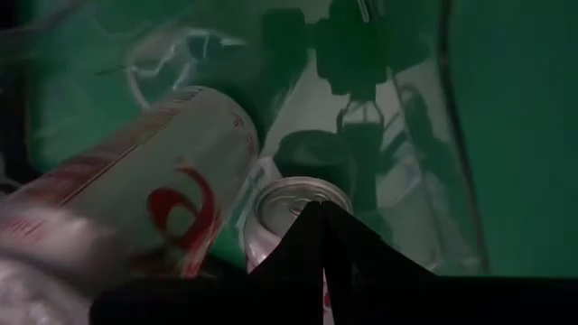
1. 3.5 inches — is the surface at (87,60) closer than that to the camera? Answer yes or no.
No.
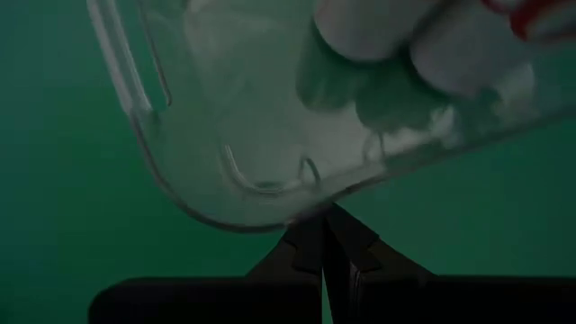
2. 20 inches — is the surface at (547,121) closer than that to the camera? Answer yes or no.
Yes.
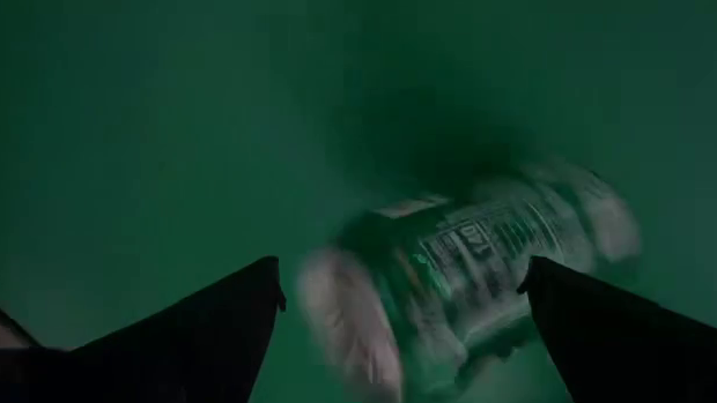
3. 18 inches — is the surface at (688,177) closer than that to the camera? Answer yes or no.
Yes.
